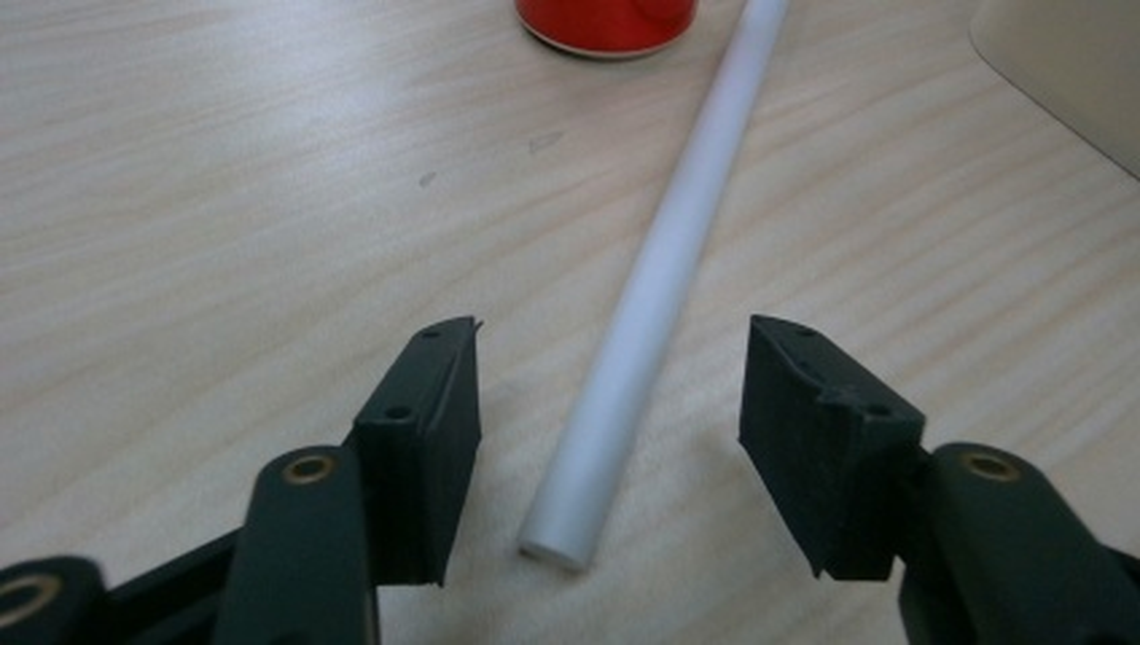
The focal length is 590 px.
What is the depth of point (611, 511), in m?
0.11
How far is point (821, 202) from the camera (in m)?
0.15
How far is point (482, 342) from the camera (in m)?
0.12
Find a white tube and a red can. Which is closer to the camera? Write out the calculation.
White tube: at (571, 503), depth: about 9.8 cm
Red can: at (595, 28), depth: about 16.2 cm
Depths: 9.8 < 16.2
Answer: white tube
